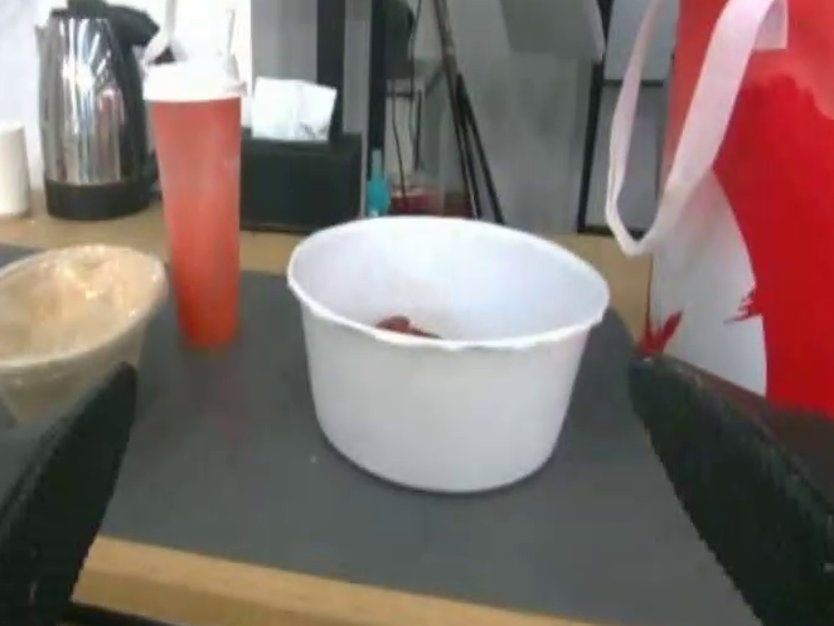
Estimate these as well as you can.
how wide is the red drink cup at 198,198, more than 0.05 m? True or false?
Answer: True
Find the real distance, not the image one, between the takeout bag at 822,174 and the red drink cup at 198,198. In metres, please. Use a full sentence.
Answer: The red drink cup at 198,198 lies at a distance from the takeout bag at 822,174 of about 0.428 m.
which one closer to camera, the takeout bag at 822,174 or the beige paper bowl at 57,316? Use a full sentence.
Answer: Between the takeout bag at 822,174 and the beige paper bowl at 57,316, the one closer to the camera is the takeout bag.
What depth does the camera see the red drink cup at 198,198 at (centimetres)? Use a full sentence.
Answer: The range from the camera to the red drink cup at 198,198 is 52.7 cm.
